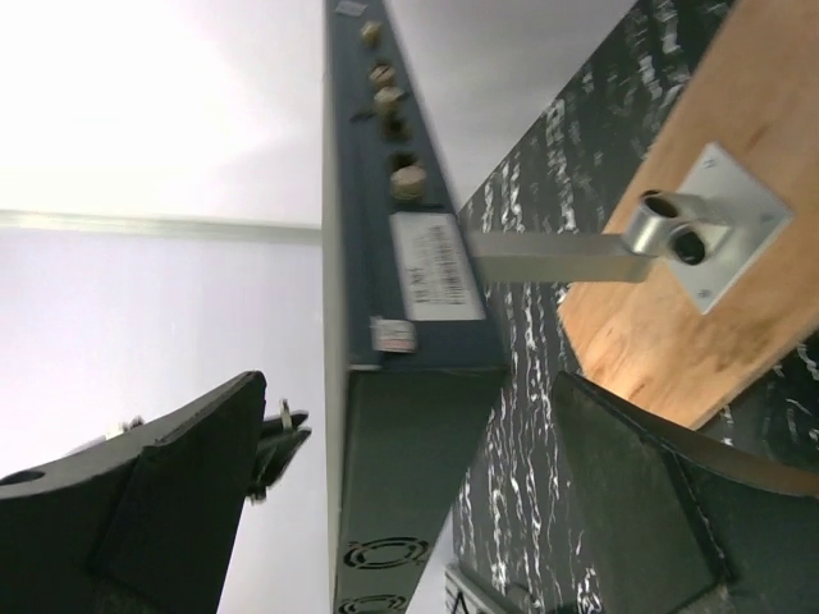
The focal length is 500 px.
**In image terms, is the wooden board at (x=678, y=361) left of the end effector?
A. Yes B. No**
B.

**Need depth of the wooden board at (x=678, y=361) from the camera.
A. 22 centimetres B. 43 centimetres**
B.

